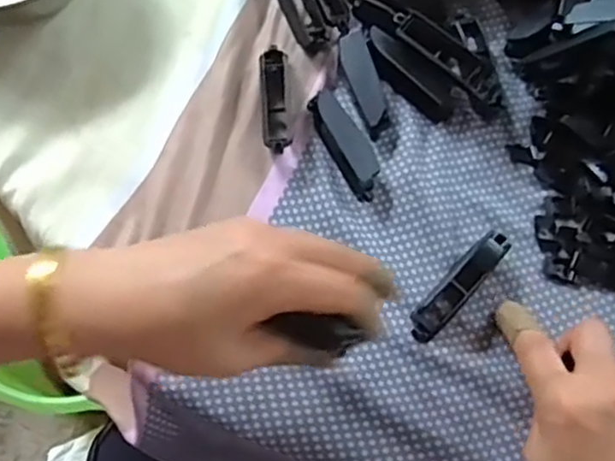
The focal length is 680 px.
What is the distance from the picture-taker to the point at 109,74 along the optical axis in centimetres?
43.5

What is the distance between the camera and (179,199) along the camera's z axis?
0.390m

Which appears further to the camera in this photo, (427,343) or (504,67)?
(504,67)

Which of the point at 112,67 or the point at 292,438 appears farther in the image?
the point at 112,67

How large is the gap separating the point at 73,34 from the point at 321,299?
0.910 feet

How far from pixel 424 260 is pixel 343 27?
0.161 metres

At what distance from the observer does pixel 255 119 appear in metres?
0.415

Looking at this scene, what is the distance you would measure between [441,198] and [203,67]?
0.168 m

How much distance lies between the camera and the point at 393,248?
39.4cm

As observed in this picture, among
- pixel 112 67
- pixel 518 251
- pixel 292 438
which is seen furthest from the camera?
pixel 112 67

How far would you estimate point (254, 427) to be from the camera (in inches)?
13.90

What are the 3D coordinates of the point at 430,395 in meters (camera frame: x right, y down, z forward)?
(0.066, 0.089, 0.361)

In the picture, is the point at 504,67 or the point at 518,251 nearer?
the point at 518,251

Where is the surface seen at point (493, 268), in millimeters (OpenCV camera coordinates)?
(106, 22, 391)

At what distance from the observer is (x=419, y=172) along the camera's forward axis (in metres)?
0.412

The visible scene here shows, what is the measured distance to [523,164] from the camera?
42.0 cm

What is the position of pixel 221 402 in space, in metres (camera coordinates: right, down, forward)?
(-0.045, 0.091, 0.355)

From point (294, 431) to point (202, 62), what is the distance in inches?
9.13

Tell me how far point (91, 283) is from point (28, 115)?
7.59 inches

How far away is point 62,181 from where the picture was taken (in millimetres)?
401

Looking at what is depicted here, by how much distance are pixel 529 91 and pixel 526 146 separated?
0.131ft

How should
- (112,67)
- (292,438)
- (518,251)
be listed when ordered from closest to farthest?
(292,438)
(518,251)
(112,67)

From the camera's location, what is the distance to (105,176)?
404mm
